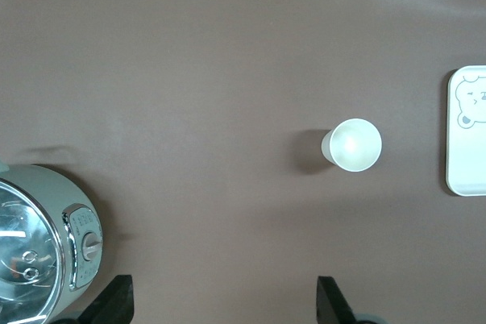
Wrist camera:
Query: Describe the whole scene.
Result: A plain grey-brown surface is seen from above, with a small white cup standing alone right of the middle. A pale appliance with a clear round front and a dial is partly in view at the lower left, and a white flat item with a bear drawing is cut off at the right edge. Two black gripper fingers reach in from the bottom and aren't holding anything.
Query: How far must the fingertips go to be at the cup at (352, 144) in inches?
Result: 16.4 inches
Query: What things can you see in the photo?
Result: A pale rounded appliance with a clear front and a dial, a small white cup, a white flat item with a bear drawing, and two black gripper fingers.
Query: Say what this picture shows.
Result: It shows a robot gripper's view of a grey-brown surface with a small white cup, a pale appliance and a white item with a bear drawing on it.
